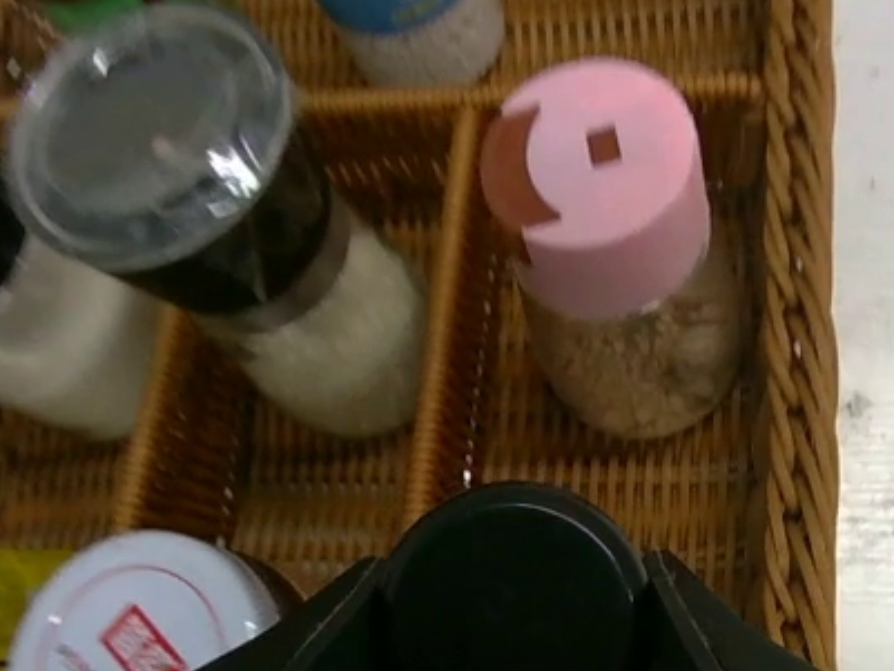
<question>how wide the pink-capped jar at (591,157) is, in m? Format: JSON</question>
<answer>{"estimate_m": 0.045}</answer>
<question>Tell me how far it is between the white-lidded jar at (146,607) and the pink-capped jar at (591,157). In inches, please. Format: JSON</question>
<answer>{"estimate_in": 5.3}</answer>
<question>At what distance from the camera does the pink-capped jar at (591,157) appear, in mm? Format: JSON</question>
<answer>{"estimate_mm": 180}</answer>
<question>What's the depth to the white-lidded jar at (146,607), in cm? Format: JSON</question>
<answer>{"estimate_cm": 18.8}</answer>
